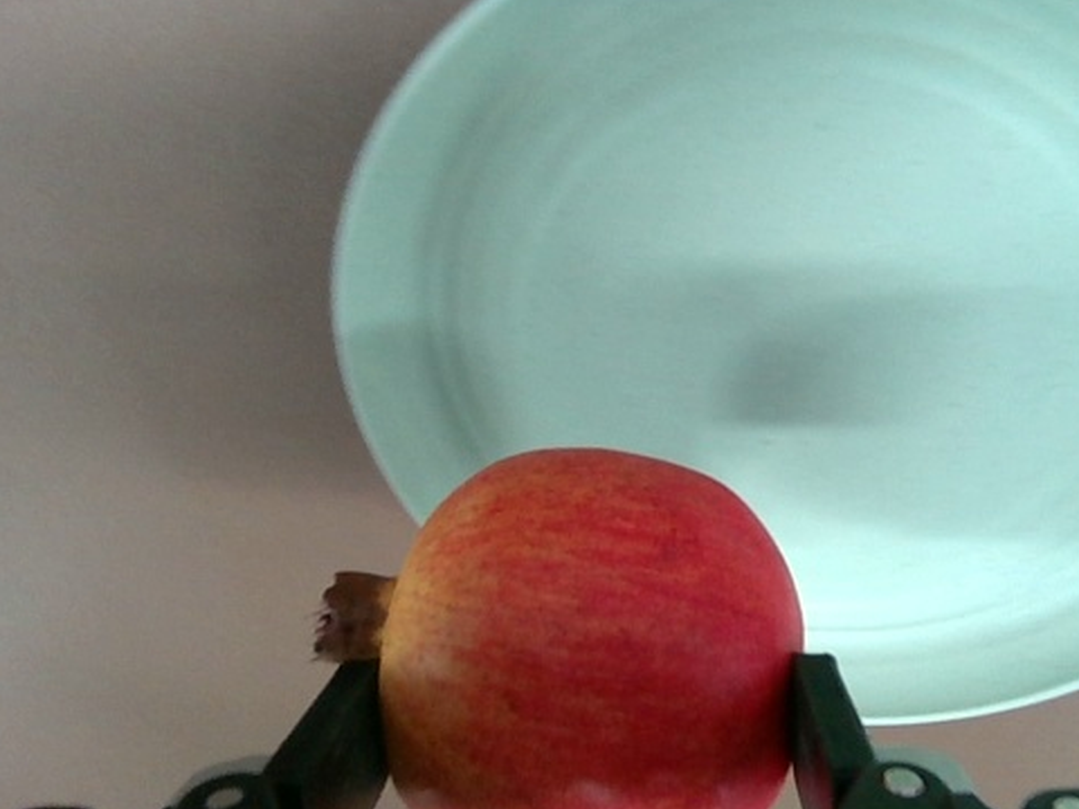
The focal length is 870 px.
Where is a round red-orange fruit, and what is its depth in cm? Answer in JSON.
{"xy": [590, 659], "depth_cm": 12.5}
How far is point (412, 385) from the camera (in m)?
0.227
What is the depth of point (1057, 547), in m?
0.221
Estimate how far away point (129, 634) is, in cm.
35.2
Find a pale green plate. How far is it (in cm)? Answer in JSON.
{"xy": [866, 279], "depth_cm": 19.5}
